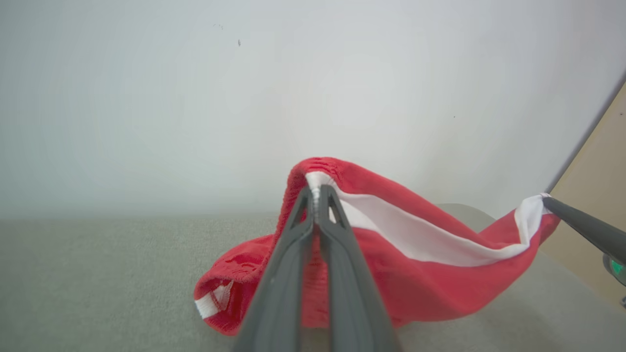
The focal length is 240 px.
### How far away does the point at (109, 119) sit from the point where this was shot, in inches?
14.3 in

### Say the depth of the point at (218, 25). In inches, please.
14.3 in

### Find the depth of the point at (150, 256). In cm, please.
29.6 cm

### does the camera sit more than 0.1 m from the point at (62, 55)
yes

